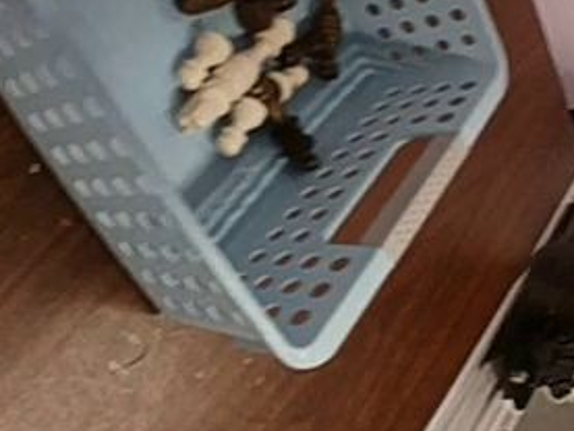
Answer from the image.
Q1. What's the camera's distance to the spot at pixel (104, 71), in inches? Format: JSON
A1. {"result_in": 11.0}

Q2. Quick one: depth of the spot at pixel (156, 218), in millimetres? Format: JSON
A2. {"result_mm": 225}

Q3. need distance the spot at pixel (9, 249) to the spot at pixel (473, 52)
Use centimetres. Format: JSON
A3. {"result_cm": 24.5}

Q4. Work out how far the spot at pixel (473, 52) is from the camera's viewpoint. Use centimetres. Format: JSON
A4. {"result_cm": 34.9}

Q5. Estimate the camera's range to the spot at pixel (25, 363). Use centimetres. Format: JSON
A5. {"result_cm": 25.5}

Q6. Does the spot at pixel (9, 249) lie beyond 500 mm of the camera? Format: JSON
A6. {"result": false}

